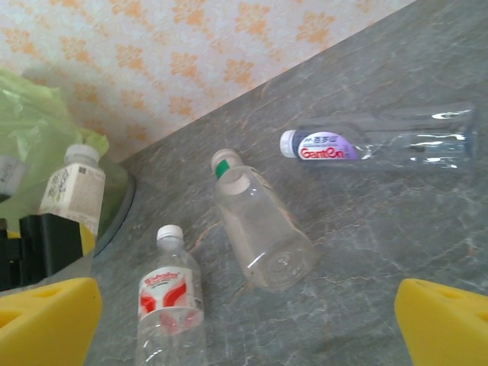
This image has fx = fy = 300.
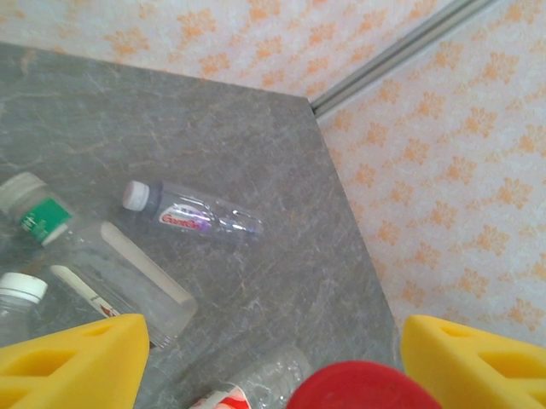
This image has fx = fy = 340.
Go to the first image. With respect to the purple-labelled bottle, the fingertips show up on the left side of the frame.
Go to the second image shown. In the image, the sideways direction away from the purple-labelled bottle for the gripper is right.
